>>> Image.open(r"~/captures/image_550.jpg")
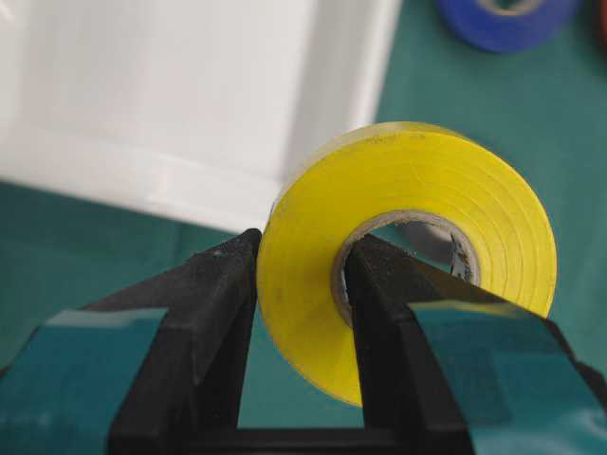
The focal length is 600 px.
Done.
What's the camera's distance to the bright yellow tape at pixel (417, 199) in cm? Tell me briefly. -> That's 13.4 centimeters.
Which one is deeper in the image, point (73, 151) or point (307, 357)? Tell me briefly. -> Point (73, 151) is further away.
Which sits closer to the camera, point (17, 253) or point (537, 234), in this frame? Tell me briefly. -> Looks like point (537, 234).
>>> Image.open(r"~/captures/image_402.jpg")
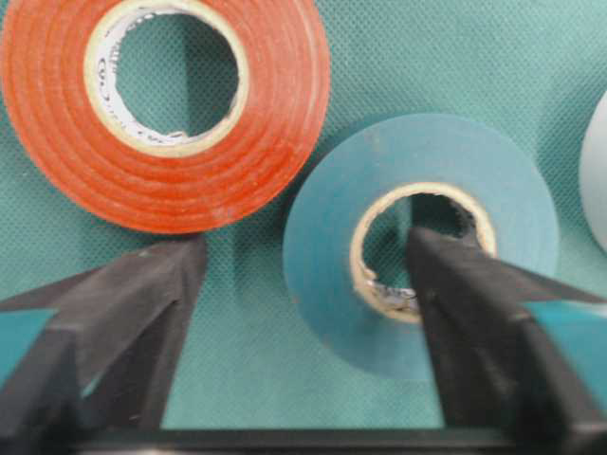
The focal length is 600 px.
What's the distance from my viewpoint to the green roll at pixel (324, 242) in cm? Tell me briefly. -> Somewhere near 15.0 centimeters.
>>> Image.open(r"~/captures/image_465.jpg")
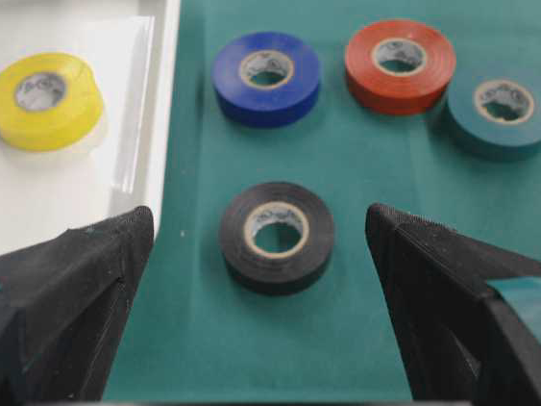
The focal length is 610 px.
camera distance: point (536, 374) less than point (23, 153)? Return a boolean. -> true
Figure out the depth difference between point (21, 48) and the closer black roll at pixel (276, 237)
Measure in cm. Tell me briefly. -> Just about 9.1 centimeters.
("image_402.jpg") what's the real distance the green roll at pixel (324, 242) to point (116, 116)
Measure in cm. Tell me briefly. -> I get 5.8 centimeters.
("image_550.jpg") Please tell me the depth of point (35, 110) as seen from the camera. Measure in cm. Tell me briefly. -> That's 34.6 centimeters.
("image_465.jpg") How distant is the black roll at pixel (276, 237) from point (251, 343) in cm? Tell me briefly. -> Straight line: 6.6 centimeters.
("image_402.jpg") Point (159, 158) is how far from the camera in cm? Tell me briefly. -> About 14.1 centimeters.
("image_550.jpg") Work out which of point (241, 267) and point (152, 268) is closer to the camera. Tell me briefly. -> That's point (241, 267).
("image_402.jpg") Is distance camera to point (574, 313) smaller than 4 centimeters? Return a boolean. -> false
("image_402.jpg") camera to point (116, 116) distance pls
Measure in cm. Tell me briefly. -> That's 14.1 centimeters.
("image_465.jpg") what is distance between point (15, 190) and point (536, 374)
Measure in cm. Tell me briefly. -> approx 36.6 centimeters
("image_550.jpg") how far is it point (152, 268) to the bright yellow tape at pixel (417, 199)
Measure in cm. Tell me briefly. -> They're about 26.3 centimeters apart.
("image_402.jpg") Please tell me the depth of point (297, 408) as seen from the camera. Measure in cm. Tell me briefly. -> It's about 17.9 centimeters away.
